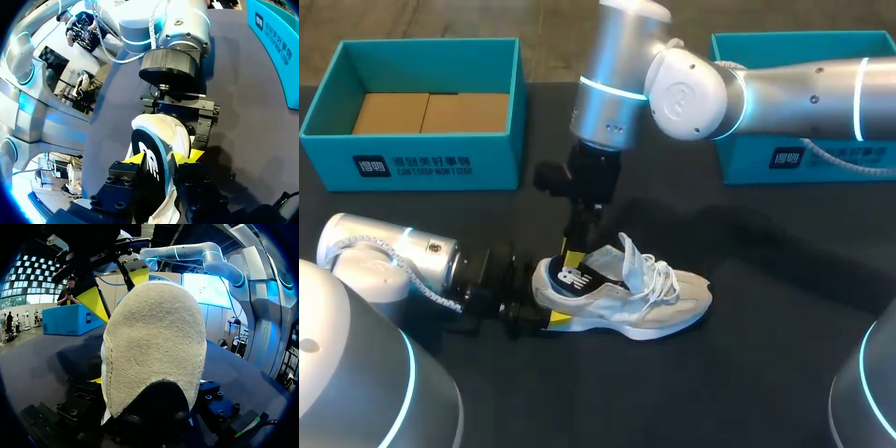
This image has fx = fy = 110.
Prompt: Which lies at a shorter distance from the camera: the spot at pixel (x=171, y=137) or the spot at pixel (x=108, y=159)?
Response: spot at pixel (x=171, y=137)

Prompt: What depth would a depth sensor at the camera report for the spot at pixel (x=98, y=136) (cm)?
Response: 34.2

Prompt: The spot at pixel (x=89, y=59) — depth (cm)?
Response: 244.5

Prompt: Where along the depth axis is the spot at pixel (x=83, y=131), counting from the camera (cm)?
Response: 64.7

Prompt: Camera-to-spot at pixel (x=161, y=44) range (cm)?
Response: 16.8

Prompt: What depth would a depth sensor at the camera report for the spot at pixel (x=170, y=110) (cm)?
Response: 18.8

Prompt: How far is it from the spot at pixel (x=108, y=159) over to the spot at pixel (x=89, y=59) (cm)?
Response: 314.8

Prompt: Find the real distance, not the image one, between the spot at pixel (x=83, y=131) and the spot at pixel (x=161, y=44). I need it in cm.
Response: 72.7

